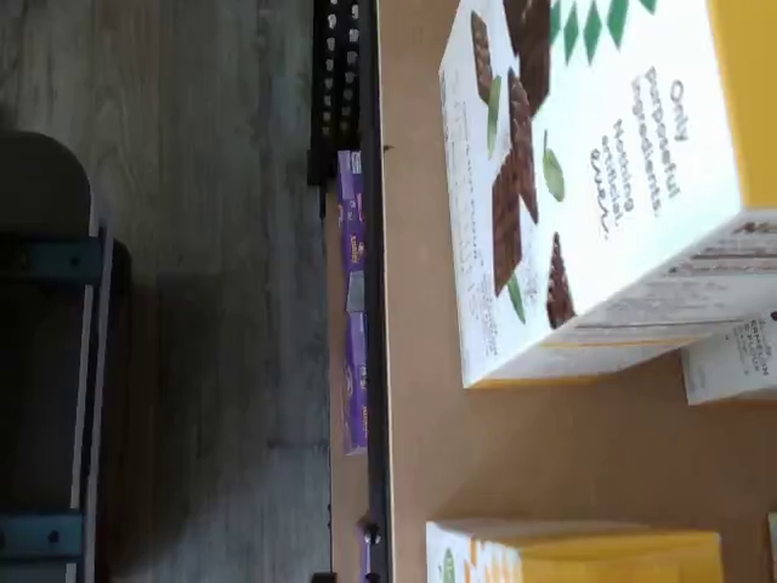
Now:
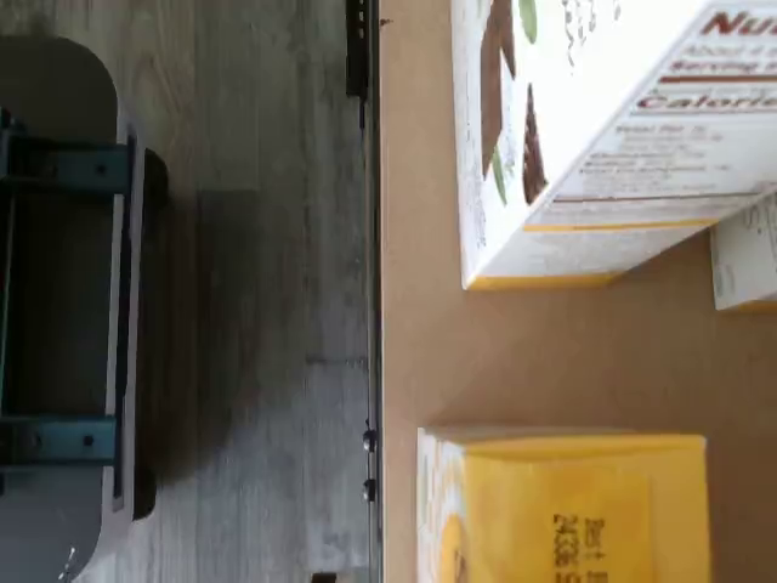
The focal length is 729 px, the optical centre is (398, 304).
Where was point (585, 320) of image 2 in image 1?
[575, 415]
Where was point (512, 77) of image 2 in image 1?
[535, 222]
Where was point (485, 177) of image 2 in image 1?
[497, 296]
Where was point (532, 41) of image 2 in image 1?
[559, 200]
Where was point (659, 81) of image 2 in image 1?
[691, 258]
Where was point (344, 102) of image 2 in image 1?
[304, 191]
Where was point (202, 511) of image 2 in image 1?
out of view
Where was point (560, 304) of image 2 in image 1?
[551, 401]
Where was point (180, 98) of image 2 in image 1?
[142, 187]
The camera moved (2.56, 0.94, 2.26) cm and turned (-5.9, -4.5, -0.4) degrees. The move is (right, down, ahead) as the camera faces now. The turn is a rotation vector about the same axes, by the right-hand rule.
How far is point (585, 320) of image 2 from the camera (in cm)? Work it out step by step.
Same point in image 1: (575, 415)
Lens distortion: small
Without the rotation = (575, 415) rotated by (5.9, 4.5, 0.4) degrees = (634, 342)
Parallax in x = 634 − 585 = 49 px
Pixels from centre = 634 − 398 = 236 px
Depth = (focal length × move right − pixels from centre × move ahead) ÷ parallax = (729 × 2.56 − 236 × 2.26) ÷ 49 = (1866.24 − 533.36) ÷ 49 = 1332.88 ÷ 49 = 27.2 cm
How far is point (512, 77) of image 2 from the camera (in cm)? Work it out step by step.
Same point in image 1: (535, 222)
Lens distortion: small
Without the rotation = (535, 222) rotated by (5.9, 4.5, 0.4) degrees = (599, 144)
Parallax in x = 599 − 512 = 87 px
Pixels from centre = 599 − 398 = 201 px
Depth = (focal length × move right − pixels from centre × move ahead) ÷ parallax = (729 × 2.56 − 201 × 2.26) ÷ 87 = (1866.24 − 454.26) ÷ 87 = 1411.98 ÷ 87 = 16.2 cm
